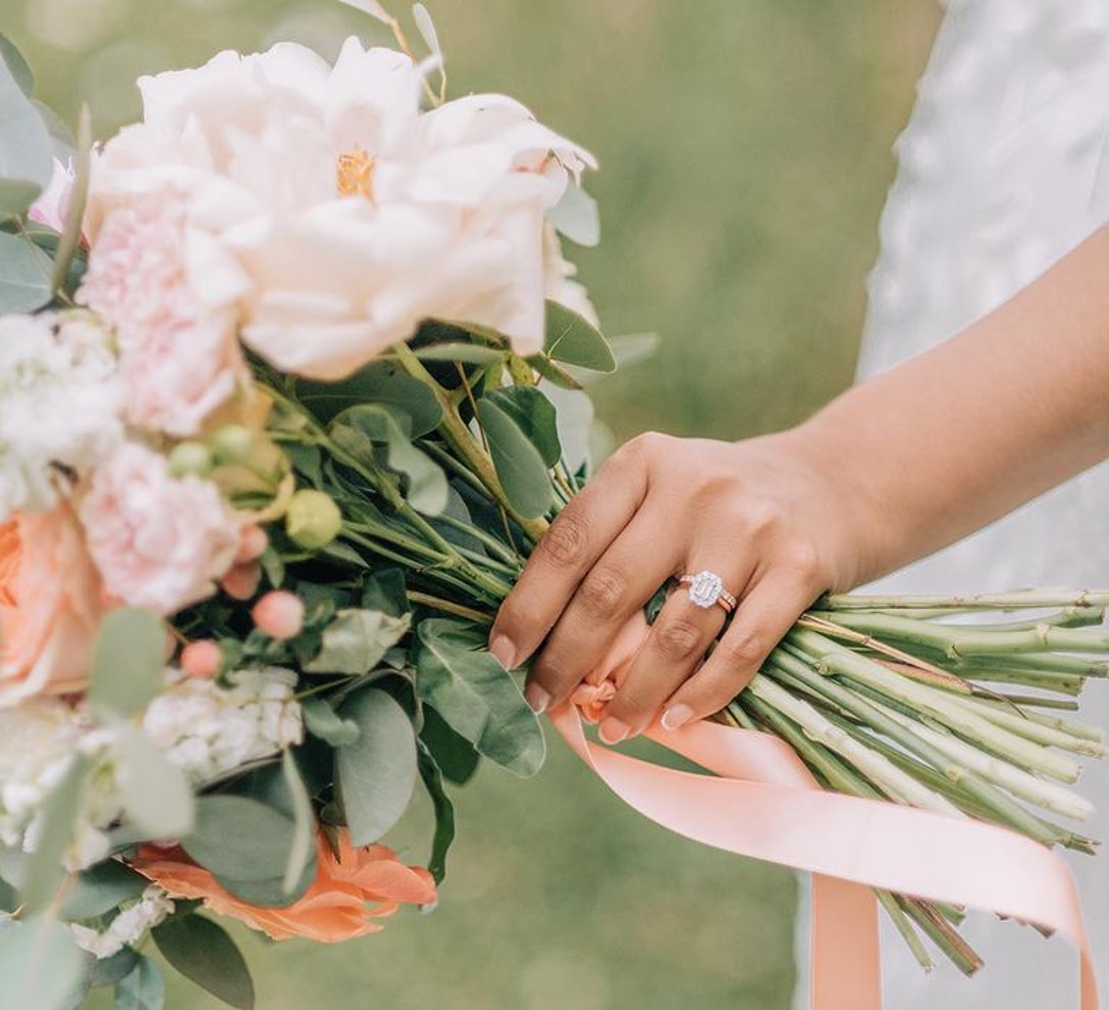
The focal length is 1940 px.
Q: Please, the length of the peach rose at column 316, row 903? Roughly is fine. Spell it out.
A: ten centimetres
Q: Can you estimate how long the pink carnation at column 162, row 318 is? Roughly is fine. Spell it out.
A: six centimetres
Q: For a 17 centimetres opening, is the cream rose at column 344, row 199 narrow enough?
A: yes
Q: Could you estimate how far the cream rose at column 344, row 199 is from the camera? Roughly is fine. Spell it out.
A: fifty-two centimetres
